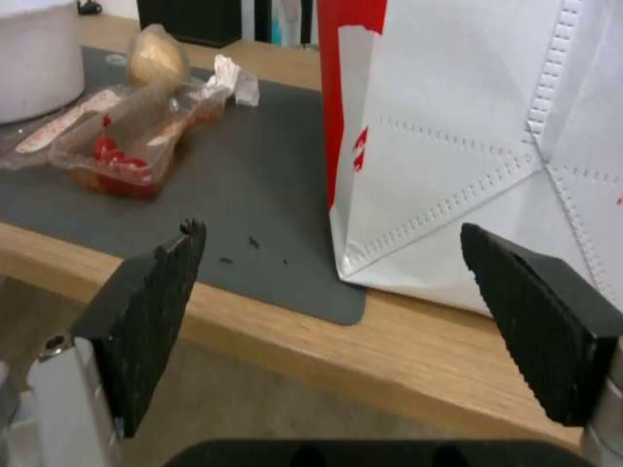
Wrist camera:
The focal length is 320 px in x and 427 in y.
Give me the range from the camera to the spot at pixel <429, 161>. [centimeters] Round it.
Answer: Looks like 20cm.
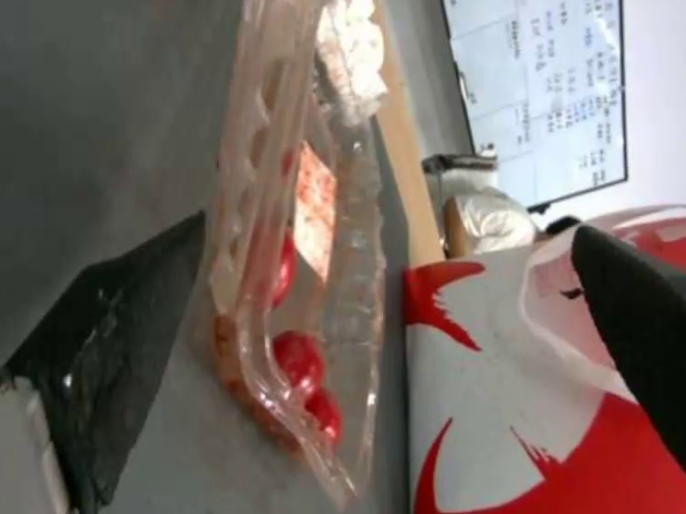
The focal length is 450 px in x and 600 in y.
Give me the range from the camera to the spot at pixel <391, 432>. [centimeters] Round it.
Answer: Looks like 34cm.
